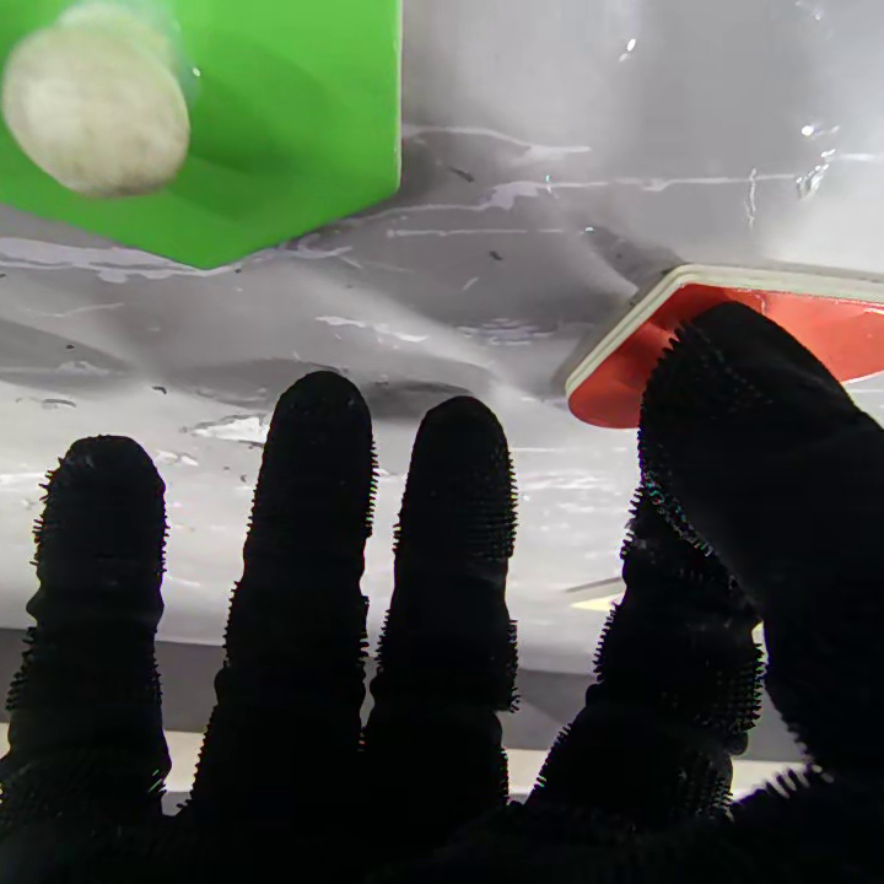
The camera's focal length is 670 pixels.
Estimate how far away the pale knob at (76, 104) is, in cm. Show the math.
True size ≈ 1.3 cm
Endpoints: (4, 119), (180, 84)
Size in the image = √((180 − 4)² + (119 − 84)²) = 179 px
Depth = focal length × true size / size in the image = 670 × 1.3 / 179 = 4.9 cm
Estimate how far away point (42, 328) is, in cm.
9.8
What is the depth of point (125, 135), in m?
0.049
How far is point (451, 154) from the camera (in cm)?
6.7
